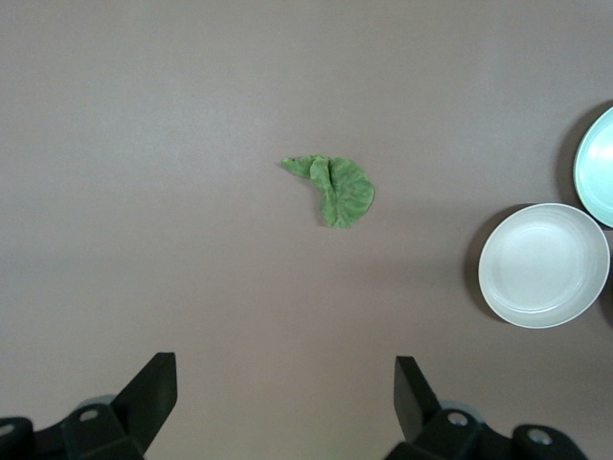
[request] How far from the camera would you say pixel (30, 302) is?
[reply] 61.9cm
[request] What's the depth to pixel (453, 241)?
[reply] 58.4cm
[request] Estimate the distance between the camera and pixel (313, 249).
[reply] 59.2cm
[request] In this image, is pixel (386, 159) over 31cm away from the camera? Write 1 for yes and 0 for no.
[reply] 1
